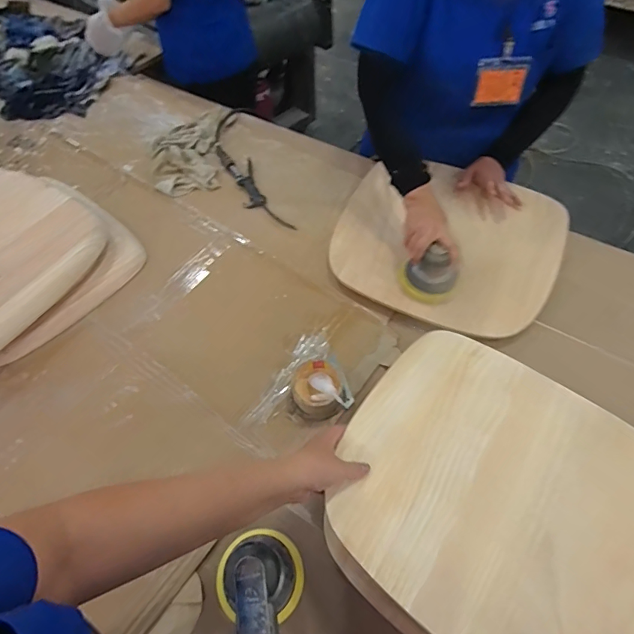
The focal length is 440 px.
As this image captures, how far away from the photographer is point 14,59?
54.02 inches

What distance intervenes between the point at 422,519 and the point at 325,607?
0.628 feet

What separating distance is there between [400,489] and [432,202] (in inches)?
19.23

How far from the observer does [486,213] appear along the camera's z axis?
3.023 feet

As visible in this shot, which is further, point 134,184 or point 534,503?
point 134,184

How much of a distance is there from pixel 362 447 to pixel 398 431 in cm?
5.9

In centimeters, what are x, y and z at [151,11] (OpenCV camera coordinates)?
(-46.5, -86.1, 122.5)

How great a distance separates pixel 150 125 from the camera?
1.194 metres

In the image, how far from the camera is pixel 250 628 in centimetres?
51.3

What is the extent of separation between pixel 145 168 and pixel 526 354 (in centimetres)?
97.3

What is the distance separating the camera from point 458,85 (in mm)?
834

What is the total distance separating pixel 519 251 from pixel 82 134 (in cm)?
117.1

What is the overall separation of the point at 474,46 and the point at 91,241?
0.820 metres

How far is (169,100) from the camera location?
1269mm

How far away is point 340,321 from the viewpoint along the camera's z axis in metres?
0.828

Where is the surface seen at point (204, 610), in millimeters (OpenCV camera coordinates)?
(-154, 402, 596)

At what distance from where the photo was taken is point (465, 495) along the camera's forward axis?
555 mm

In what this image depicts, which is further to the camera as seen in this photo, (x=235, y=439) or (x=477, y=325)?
(x=477, y=325)

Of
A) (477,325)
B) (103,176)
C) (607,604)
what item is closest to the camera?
(607,604)

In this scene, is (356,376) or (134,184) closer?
(356,376)

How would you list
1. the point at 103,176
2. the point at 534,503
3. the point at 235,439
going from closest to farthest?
the point at 534,503
the point at 235,439
the point at 103,176

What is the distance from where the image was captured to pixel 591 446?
0.615 m

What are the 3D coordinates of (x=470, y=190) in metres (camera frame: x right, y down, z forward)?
(0.334, -0.274, 0.946)
